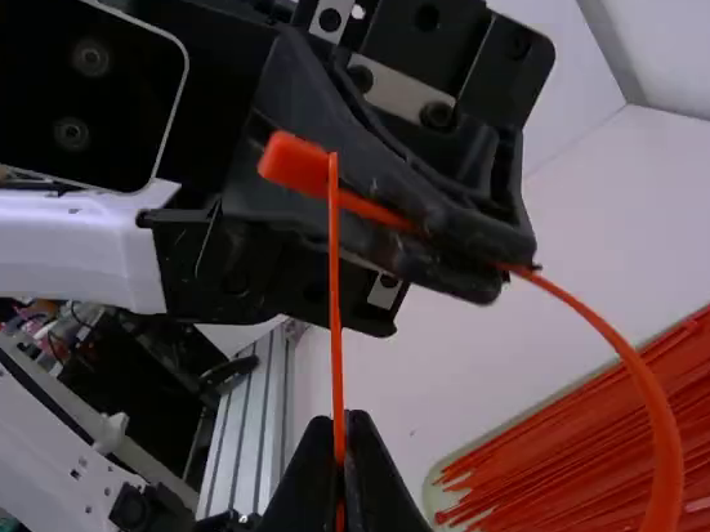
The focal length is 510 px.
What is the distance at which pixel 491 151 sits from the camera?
0.362 feet

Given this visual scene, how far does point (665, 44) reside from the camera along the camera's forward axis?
0.648m

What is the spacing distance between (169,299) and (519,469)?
1.114ft

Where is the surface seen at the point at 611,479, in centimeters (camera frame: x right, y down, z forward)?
(19.0, 15.9, 38.1)

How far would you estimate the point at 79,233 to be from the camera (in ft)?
0.758

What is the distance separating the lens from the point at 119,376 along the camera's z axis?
194.6 centimetres

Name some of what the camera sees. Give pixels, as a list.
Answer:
- strap (626, 361)

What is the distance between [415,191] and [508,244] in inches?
0.55

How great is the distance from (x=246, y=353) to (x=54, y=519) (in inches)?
20.38

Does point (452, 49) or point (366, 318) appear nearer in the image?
point (452, 49)

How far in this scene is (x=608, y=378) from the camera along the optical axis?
1.472 ft

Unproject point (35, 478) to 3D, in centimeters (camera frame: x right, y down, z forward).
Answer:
(-21.7, 14.5, 33.6)

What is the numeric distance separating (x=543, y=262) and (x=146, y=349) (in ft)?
6.111

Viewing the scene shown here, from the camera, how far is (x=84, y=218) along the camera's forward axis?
231 mm

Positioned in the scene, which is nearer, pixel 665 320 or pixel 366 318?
pixel 366 318

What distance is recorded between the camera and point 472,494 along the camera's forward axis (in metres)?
0.447

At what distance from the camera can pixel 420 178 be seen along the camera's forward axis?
7.1cm

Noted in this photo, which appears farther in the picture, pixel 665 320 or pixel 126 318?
pixel 126 318
